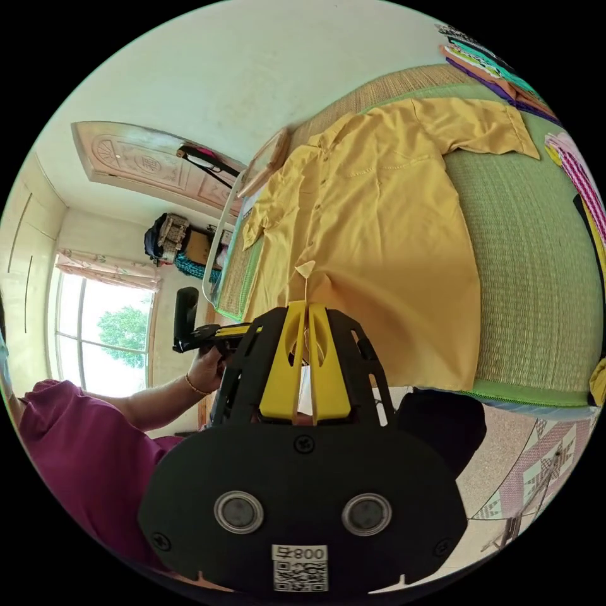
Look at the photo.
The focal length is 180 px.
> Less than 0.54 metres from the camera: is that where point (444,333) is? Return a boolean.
true
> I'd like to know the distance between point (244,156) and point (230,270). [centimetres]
97.2
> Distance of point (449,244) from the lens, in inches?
9.2
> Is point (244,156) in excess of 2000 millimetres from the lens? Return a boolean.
false
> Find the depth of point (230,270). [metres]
1.028
